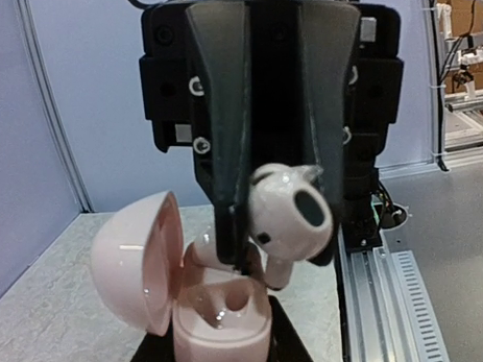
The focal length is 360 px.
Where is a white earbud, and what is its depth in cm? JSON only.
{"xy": [293, 214], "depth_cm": 5.3}
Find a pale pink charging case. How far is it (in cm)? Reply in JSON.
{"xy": [220, 327], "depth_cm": 6.4}
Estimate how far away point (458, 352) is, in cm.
32.3
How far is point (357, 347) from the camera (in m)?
0.390
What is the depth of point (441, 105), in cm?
73.9
